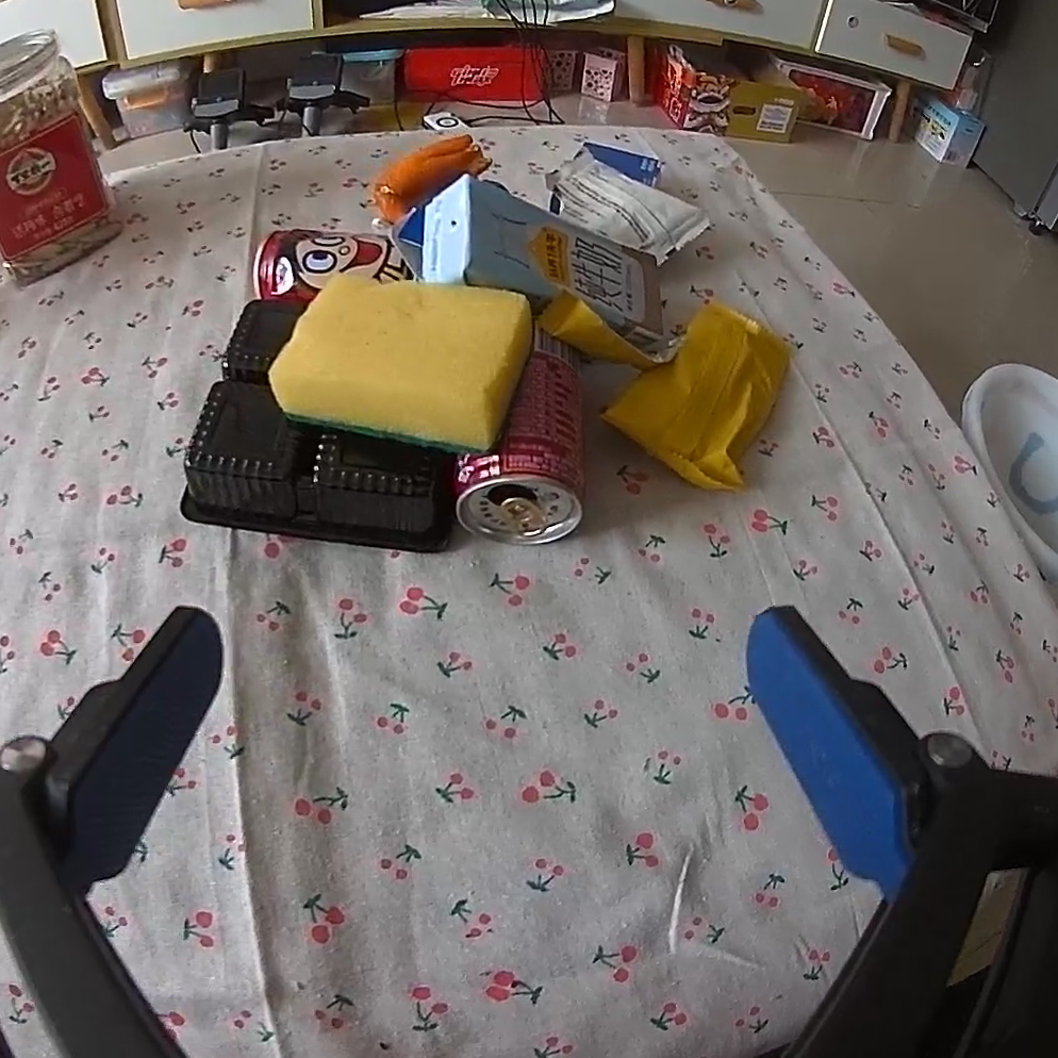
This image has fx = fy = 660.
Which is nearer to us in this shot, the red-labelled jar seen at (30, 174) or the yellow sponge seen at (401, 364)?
yellow sponge
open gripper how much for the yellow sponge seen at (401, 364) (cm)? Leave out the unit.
8.7
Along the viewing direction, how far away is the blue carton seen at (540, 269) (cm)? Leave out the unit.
27.2
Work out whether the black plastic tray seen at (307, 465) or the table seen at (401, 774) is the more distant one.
black plastic tray
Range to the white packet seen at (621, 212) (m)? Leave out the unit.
0.359
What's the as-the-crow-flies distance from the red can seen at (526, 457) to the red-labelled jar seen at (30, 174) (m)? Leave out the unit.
0.344
